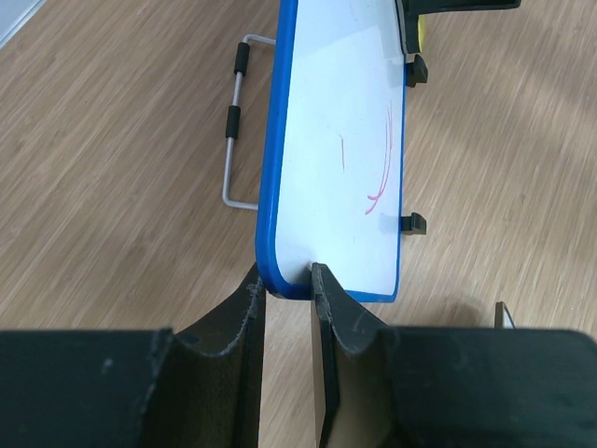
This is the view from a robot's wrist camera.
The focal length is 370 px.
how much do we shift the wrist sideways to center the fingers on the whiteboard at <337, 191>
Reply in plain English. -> The TCP must translate sideways to align with the whiteboard at <337, 191>, by 0.9 inches to the right.
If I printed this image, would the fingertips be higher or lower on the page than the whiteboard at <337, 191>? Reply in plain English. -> The fingertips are lower in the image.
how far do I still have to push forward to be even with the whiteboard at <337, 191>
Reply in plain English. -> To be level with the whiteboard at <337, 191>, the gripper must still advance 1.7 inches.
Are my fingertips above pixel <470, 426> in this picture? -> Yes.
